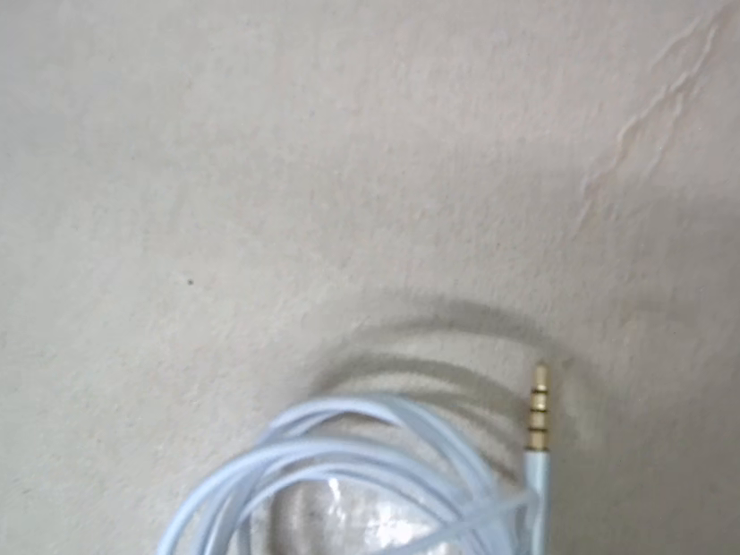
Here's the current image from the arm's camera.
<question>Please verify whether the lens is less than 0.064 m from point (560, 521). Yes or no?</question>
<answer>no</answer>
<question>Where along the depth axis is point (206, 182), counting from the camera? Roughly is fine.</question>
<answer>About 0.13 m from the camera.</answer>
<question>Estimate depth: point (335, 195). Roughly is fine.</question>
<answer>It's roughly 0.12 m from the lens.</answer>
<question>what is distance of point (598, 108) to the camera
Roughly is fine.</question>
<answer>0.10 m, roughly.</answer>
